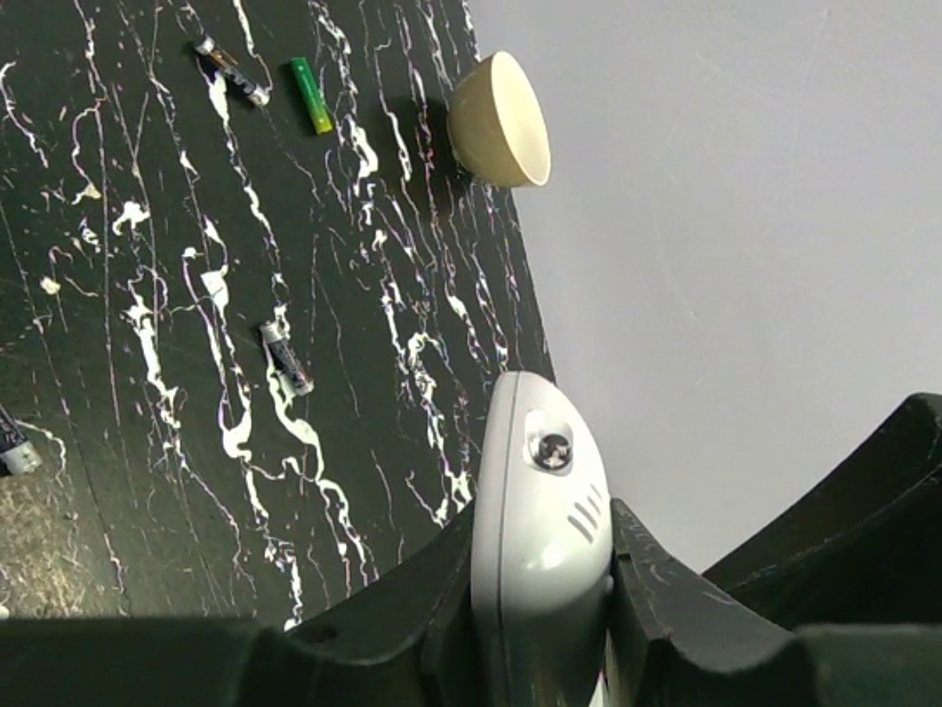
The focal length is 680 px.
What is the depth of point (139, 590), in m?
0.273
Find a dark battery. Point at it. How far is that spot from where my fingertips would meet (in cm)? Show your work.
Where the fingertips would meet: pixel (548, 510), depth ~ 14.9 cm
Dark battery: pixel (274, 338), depth ~ 35.4 cm
Ahead = object depth - fingertip depth = 35.4 - 14.9 = 20.5 cm
Right of the fingertips ~ -14.7 cm
Down from the fingertips ~ -6.3 cm
Straight-line distance = sqrt(ahead**2 + right**2 + down**2) = sqrt(20.5**2 + (-14.7)**2 + (-6.3)**2) = 26.0 cm
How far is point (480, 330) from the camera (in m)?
0.594
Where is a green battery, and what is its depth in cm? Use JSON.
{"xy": [302, 70], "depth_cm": 40.9}
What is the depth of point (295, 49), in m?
0.420
